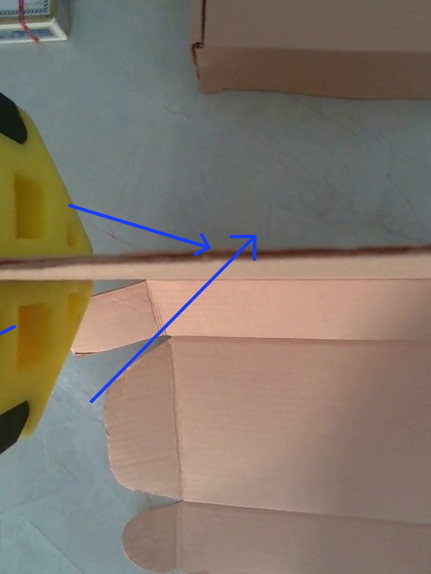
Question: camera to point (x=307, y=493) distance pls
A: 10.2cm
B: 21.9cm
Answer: B: 21.9cm

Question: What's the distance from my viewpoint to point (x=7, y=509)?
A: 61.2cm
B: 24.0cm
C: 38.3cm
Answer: B: 24.0cm

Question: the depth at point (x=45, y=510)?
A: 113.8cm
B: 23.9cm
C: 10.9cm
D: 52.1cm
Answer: B: 23.9cm

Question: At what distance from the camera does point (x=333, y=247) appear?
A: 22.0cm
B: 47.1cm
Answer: A: 22.0cm

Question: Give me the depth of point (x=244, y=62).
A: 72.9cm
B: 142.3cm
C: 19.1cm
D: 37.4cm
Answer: C: 19.1cm

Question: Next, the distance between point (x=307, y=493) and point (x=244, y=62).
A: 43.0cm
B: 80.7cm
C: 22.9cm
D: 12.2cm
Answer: C: 22.9cm

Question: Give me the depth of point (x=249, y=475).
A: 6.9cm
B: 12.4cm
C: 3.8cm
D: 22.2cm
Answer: D: 22.2cm

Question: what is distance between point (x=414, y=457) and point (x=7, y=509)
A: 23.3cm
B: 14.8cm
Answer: A: 23.3cm

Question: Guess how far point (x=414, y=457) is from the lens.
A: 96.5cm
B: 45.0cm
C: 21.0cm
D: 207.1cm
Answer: C: 21.0cm

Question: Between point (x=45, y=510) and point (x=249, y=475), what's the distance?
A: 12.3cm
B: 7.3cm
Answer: A: 12.3cm

